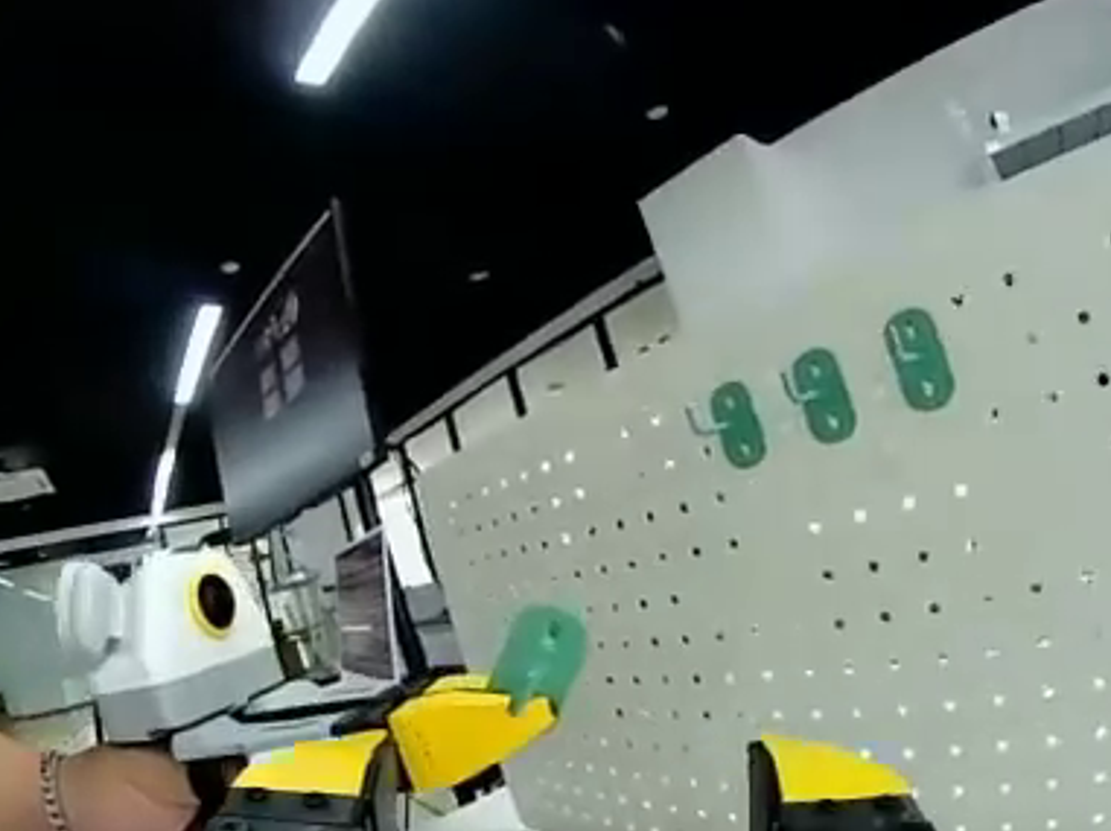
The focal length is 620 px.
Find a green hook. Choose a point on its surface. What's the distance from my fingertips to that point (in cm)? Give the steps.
Where the fingertips would meet: pixel (613, 706), depth: about 12.8 cm
Green hook: pixel (538, 657), depth: about 18.3 cm
Ahead = object depth - fingertip depth = 18.3 - 12.8 = 5.5 cm
Right of the fingertips: about -1.9 cm
Down from the fingertips: about 0.7 cm
Straight-line distance = sqrt(ahead^2 + right^2 + down^2) = sqrt(5.5^2 + (-1.9)^2 + 0.7^2) = 5.9 cm
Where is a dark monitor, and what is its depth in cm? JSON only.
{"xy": [295, 365], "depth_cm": 81.8}
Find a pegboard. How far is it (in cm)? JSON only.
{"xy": [1054, 584], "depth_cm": 19.7}
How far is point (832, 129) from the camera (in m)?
2.43
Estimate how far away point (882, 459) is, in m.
0.26
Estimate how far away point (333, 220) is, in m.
0.73
